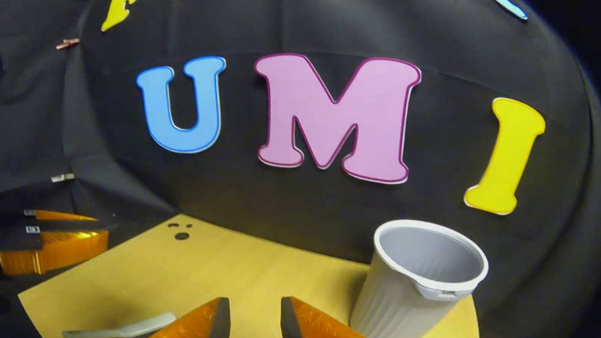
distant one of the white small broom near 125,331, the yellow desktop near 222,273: yellow desktop
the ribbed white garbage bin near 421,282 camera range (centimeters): 26.2
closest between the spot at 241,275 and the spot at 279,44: spot at 279,44
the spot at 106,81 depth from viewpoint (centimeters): 66.0
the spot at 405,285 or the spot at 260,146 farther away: spot at 260,146
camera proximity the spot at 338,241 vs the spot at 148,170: spot at 338,241
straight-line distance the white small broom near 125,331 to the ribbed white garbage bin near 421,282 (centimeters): 49.5
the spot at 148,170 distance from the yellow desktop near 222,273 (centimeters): 51.9
